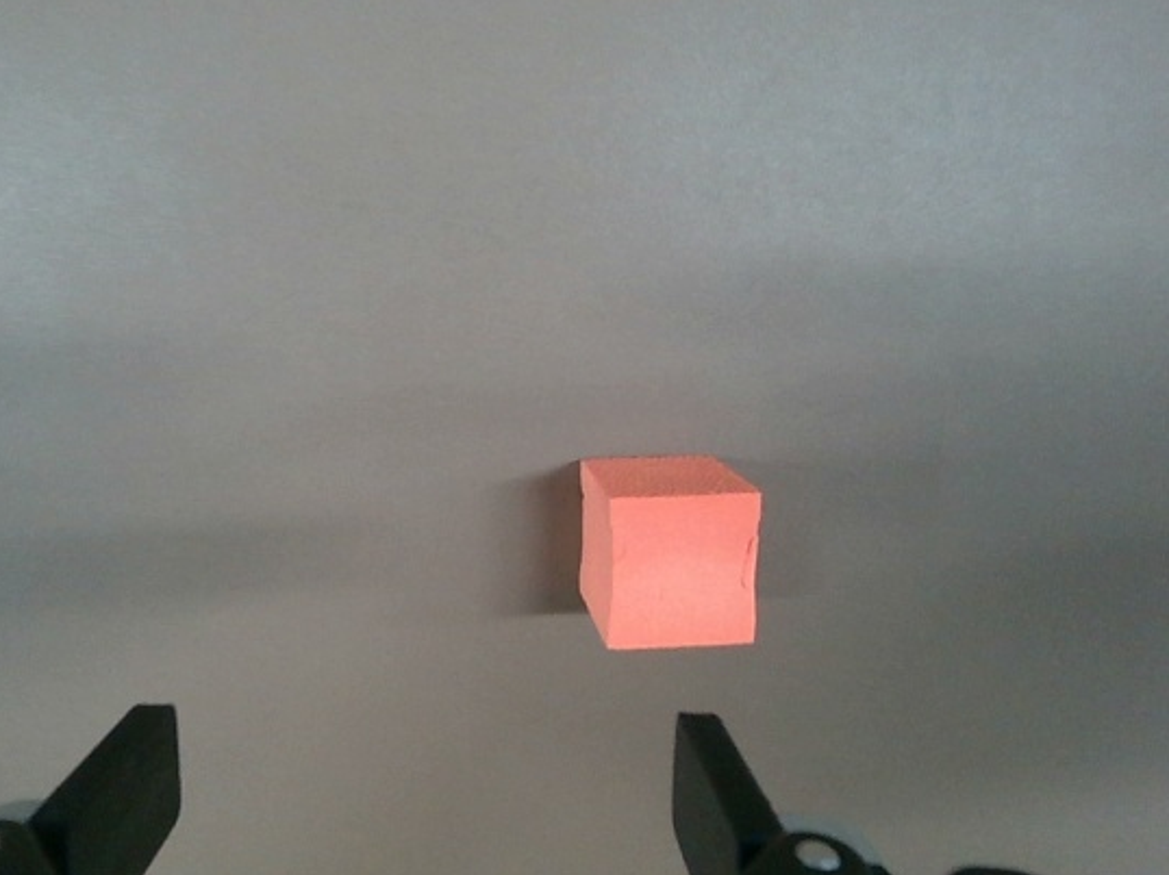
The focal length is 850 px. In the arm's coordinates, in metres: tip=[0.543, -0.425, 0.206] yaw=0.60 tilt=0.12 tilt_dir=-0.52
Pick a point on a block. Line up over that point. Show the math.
Block: at (670, 524)
Spot straight below the gripper: (432, 491)
Error right in the image ≈ 0.089 m
Error up in the image ≈ -0.001 m
Image right, in the arm's axes = (cos(yaw), sin(yaw)) = (cos(0.60), sin(0.60)) = (0.825, 0.565)
Image up, in the arm's axes = (-sin(yaw), cos(yaw)) = (-0.565, 0.825)
Move = error right × image right + error up × image up = 0.089 × (0.825, 0.565) + (-0.001) × (-0.565, 0.825) = (0.074, 0.049) m
Goal = tip + move = (0.543, -0.425) + (0.074, 0.049) = (0.617, -0.376) m
Length of the move = √(0.074² + 0.049²) = 0.089 m
Lined up to begin with (within 0.02 m)? 0.089 ≥ 0.02, so no
